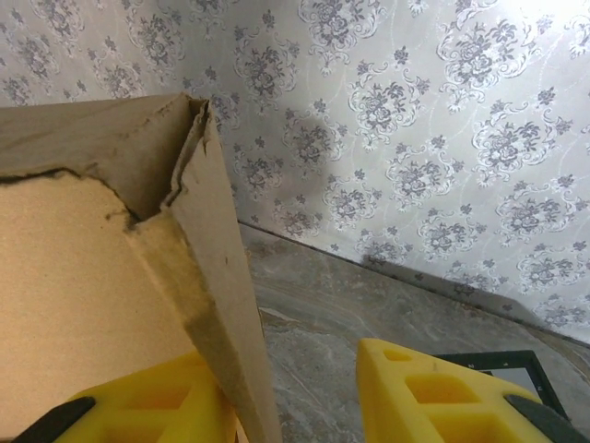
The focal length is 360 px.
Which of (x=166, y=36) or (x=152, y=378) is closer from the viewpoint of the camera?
(x=152, y=378)

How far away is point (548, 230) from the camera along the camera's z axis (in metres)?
0.36

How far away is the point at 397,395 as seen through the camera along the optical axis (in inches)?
2.52

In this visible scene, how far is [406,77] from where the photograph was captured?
0.30m

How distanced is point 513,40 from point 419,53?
6.5cm

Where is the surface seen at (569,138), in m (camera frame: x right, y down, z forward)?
(0.225, -0.068, 0.294)

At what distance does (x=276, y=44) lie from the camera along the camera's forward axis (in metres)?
0.32

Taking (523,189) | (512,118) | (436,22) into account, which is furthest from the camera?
(523,189)

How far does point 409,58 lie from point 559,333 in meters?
0.41

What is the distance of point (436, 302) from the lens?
0.47m

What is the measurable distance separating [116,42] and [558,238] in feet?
1.63

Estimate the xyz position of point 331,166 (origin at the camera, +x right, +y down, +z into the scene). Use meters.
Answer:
(0.038, -0.060, 0.394)

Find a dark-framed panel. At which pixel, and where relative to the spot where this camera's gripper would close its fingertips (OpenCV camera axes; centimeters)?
(489, 356), offset (20.4, 10.8, 28.7)

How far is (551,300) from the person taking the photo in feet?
1.39

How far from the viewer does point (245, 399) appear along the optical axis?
0.07 meters

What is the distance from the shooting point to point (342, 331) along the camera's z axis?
1.388ft

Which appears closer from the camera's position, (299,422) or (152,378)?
(152,378)

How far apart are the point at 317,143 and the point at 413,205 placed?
0.409 feet
